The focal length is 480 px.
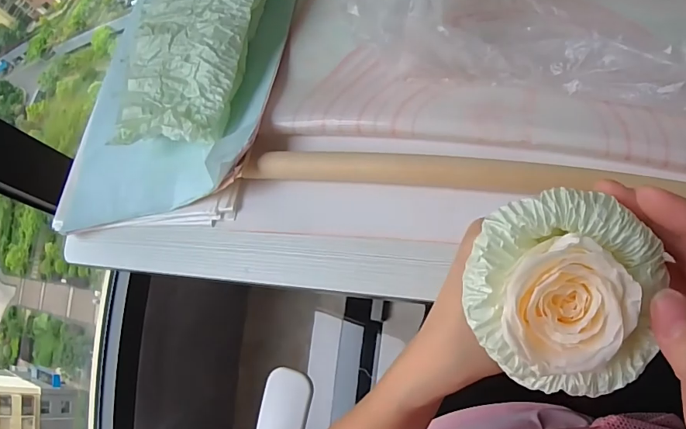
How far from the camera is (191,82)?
0.374 metres

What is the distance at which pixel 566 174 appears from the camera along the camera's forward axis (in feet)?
0.874

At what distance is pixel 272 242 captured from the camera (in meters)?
0.329

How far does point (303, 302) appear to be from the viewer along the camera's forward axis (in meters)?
1.187

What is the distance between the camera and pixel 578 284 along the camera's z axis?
138 mm

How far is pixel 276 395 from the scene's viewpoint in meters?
0.452

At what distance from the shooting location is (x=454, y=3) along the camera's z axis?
0.349 m

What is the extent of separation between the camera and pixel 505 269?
14.6 centimetres

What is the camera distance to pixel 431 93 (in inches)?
12.64

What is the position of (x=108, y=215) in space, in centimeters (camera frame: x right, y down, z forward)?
(-22.1, -0.9, 40.7)
